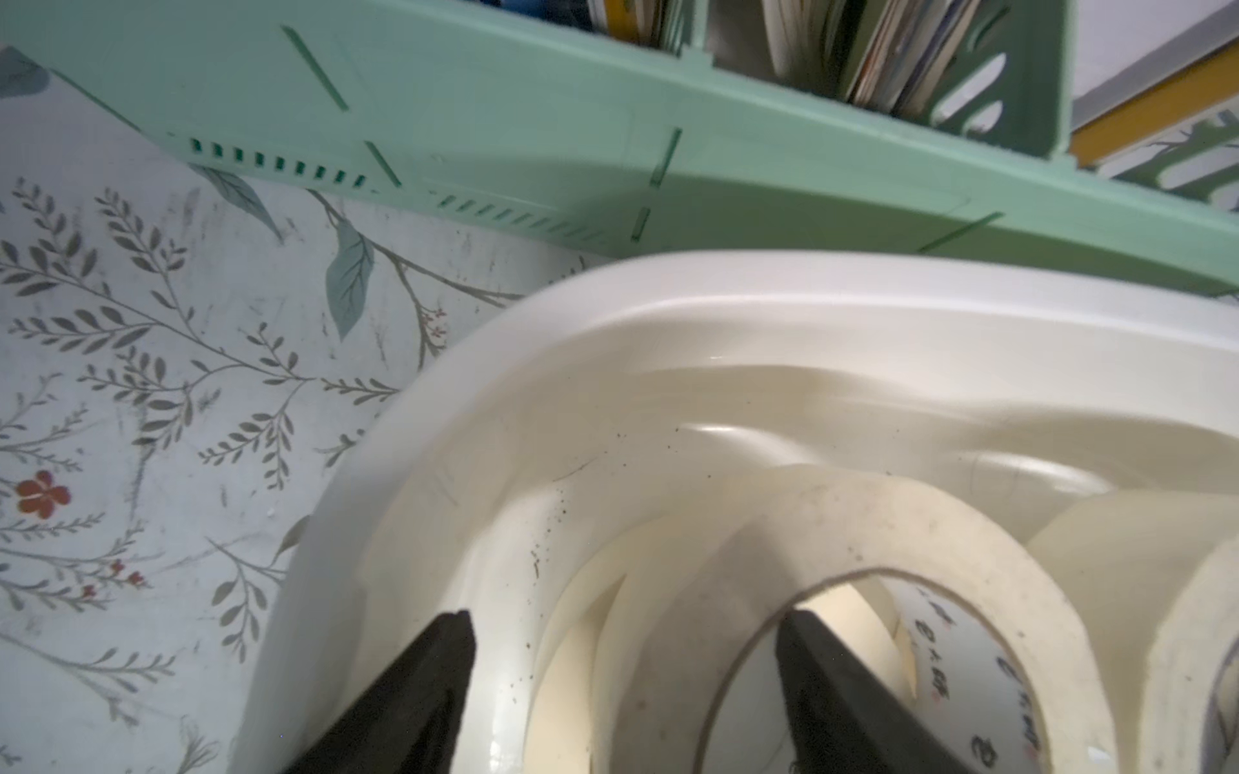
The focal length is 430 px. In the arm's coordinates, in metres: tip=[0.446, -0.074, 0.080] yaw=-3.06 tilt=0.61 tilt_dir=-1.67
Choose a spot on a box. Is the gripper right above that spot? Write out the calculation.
Box: pixel (603, 320)
Going straight down, the gripper lands at: (598, 560)
Offset right in the image ≈ -0.005 m
Offset up in the image ≈ 0.059 m
Image right, in the arm's axes = (cos(yaw), sin(yaw)) = (cos(-3.06), sin(-3.06)) = (-0.997, -0.082)
Image up, in the arm's axes = (-sin(yaw), cos(yaw)) = (0.082, -0.997)
Move = offset right × image right + offset up × image up = -0.005 × (-0.997, -0.082) + 0.059 × (0.082, -0.997) = (0.010, -0.058) m
Goal = tip + move = (0.446, -0.074) + (0.010, -0.058) = (0.456, -0.132) m
Length of the move = √(0.010² + (-0.058)²) = 0.059 m
Lined up (within 0.02 m)? 0.059 ≥ 0.02, so no
